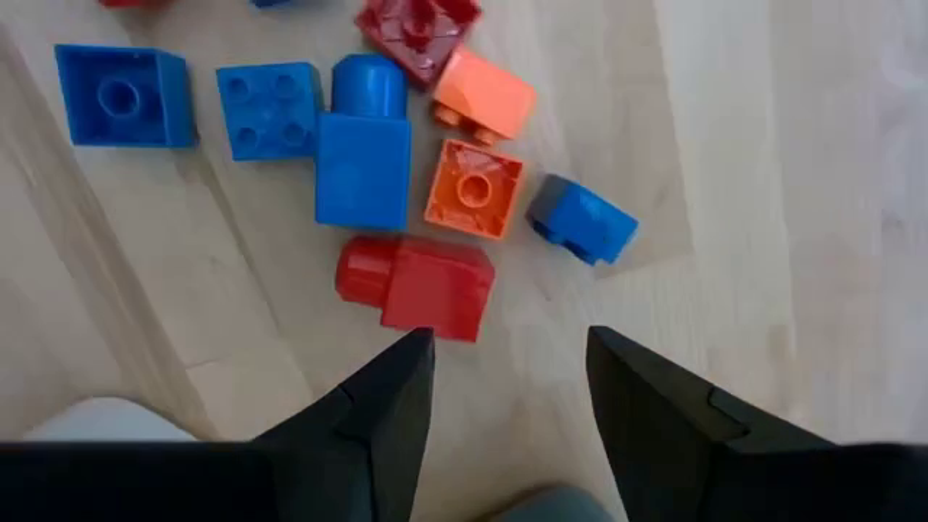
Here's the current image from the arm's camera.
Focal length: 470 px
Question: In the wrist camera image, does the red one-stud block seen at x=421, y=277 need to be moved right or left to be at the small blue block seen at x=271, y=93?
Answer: left

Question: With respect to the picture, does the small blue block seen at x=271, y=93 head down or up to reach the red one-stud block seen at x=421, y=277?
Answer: down

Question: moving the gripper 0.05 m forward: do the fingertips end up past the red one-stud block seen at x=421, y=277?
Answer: no

